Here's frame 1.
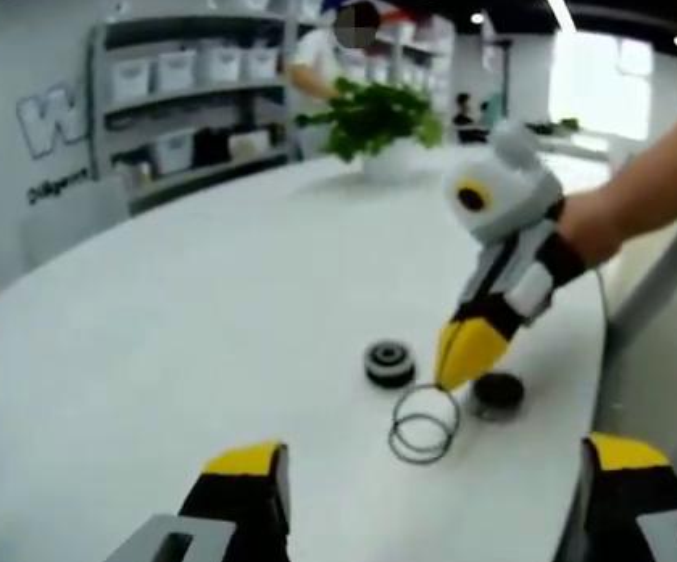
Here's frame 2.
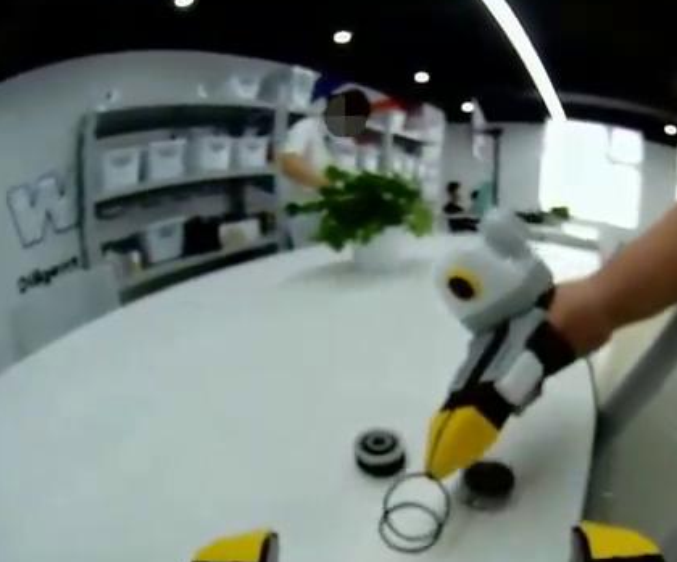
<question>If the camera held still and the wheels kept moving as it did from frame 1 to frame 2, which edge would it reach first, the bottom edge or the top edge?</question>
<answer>the bottom edge</answer>
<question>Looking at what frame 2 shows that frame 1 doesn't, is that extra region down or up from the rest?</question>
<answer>up</answer>
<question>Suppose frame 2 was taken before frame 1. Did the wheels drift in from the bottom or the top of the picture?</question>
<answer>the bottom</answer>
